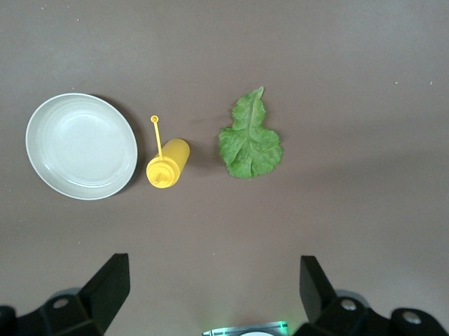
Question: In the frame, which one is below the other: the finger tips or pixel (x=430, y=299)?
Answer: Pixel (x=430, y=299)

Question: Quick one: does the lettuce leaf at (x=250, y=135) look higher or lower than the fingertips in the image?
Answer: Higher

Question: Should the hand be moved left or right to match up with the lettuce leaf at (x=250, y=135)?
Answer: Right

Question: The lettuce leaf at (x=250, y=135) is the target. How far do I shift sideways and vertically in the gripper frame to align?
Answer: 39 millimetres to the right, 54 millimetres up

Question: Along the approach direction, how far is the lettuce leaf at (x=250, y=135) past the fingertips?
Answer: 371 millimetres

